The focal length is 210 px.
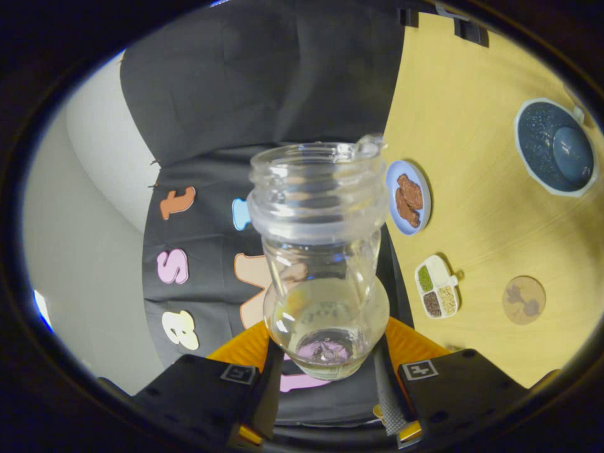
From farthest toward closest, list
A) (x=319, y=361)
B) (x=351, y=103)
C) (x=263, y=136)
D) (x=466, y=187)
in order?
(x=263, y=136) > (x=351, y=103) > (x=466, y=187) > (x=319, y=361)

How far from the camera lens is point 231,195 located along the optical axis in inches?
36.90

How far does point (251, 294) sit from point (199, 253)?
342mm

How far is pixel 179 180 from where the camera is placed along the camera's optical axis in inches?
39.56

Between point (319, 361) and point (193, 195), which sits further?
point (193, 195)

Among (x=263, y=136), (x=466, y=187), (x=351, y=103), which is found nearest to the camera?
(x=466, y=187)

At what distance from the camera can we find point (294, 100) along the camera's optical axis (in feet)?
2.127

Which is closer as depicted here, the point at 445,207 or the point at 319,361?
the point at 319,361

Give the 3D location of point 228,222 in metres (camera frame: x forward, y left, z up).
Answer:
(0.906, 0.340, 0.024)

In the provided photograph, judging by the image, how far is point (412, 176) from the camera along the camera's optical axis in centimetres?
41.9

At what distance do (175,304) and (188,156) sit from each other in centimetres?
86.7

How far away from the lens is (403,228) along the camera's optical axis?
500 mm

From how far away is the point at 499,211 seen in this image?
190 millimetres

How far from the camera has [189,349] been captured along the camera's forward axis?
2.438 ft

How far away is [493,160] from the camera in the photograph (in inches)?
7.16

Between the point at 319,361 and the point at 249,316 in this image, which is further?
the point at 249,316

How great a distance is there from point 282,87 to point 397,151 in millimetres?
491

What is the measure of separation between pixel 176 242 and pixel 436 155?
1.118 metres

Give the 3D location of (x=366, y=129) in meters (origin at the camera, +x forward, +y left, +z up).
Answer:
(0.791, -0.268, 0.496)

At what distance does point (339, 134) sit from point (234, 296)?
3.005ft

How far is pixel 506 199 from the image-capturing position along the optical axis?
173 mm

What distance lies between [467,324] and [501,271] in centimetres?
16.1

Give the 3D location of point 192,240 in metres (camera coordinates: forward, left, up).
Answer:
(0.910, 0.542, -0.072)
